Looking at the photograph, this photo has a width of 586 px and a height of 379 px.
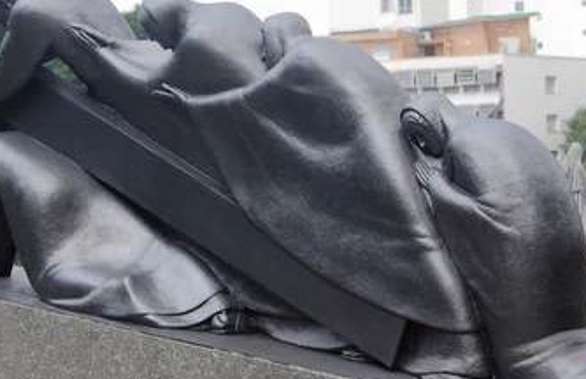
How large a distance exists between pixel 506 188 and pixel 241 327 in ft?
4.80

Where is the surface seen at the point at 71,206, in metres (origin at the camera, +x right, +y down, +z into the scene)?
(-1.07, 0.08, 7.76)

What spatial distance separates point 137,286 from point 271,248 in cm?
66

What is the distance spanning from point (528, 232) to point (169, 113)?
1.92 metres

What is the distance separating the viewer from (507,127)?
6.62 metres

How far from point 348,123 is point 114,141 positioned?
1.44 metres

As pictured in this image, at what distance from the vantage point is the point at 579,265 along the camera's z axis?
653cm

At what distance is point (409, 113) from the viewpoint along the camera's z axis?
669 centimetres

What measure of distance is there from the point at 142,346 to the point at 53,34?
175 centimetres

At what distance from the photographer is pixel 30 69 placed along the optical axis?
26.2ft

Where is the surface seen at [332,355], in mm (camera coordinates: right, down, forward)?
(168, 708, 6898)

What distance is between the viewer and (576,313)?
650 cm

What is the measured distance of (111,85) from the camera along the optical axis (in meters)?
7.76

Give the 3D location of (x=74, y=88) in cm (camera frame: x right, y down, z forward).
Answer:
(-109, -50, 800)

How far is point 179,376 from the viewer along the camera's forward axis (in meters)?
6.92

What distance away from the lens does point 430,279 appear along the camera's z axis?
6558 millimetres

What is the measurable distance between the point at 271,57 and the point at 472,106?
2754 inches

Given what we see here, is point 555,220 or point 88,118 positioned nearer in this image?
point 555,220

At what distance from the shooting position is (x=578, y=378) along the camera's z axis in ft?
20.5

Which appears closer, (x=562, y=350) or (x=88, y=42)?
(x=562, y=350)
